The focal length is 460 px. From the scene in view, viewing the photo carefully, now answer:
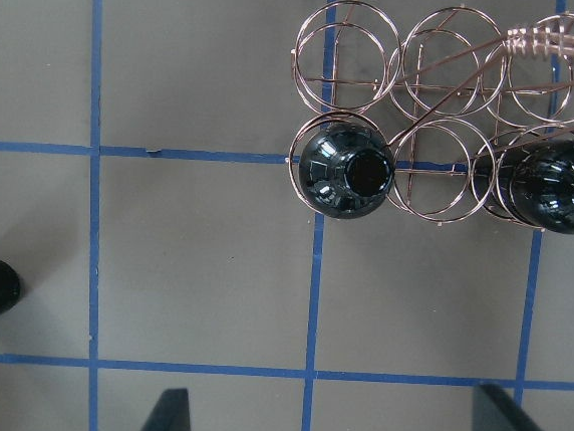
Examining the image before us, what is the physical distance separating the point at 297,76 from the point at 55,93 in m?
0.257

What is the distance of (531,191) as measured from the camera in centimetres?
34.7

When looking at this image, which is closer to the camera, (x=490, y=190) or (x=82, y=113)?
(x=490, y=190)

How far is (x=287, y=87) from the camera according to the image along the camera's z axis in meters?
0.491

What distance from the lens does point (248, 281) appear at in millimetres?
514

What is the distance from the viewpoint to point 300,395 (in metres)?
0.527

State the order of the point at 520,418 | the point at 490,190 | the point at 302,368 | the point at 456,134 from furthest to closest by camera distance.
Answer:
the point at 302,368 > the point at 456,134 > the point at 490,190 > the point at 520,418

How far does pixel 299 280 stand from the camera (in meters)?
0.513

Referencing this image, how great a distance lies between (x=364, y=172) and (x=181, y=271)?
1.066 ft

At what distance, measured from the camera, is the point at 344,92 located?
0.490 metres

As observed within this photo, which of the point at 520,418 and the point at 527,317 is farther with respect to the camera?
the point at 527,317

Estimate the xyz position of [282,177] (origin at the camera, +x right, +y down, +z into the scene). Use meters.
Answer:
(-0.005, -0.041, 0.501)

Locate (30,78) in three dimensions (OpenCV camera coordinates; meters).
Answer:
(-0.271, -0.144, 0.496)

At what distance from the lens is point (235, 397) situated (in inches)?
20.82

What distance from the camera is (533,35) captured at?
176 mm

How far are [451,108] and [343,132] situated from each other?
21.5 cm

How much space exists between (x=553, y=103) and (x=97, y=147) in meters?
0.488

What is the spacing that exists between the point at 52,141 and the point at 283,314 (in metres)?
0.313

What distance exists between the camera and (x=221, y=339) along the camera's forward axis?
522 millimetres

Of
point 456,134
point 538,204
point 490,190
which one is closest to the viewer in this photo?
point 538,204

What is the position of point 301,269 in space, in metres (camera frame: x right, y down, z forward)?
(0.016, 0.060, 0.511)

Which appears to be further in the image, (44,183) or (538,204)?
(44,183)

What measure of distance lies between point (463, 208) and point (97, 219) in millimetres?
398
